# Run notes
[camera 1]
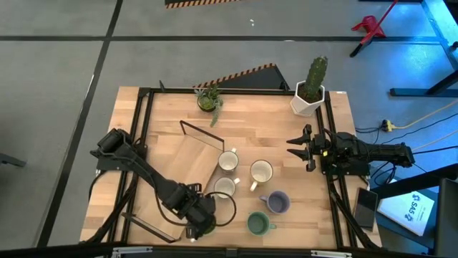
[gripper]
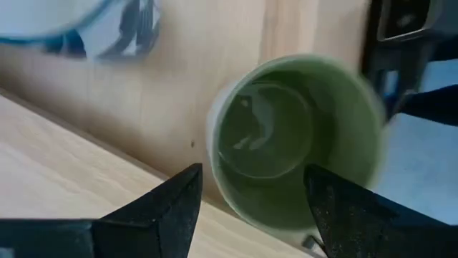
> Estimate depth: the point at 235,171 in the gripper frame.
8.0 inches.
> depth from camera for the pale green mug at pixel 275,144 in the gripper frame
8.2 inches.
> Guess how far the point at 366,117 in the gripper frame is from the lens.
5.3 inches.
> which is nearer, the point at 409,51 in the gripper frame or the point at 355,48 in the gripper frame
The point at 409,51 in the gripper frame.
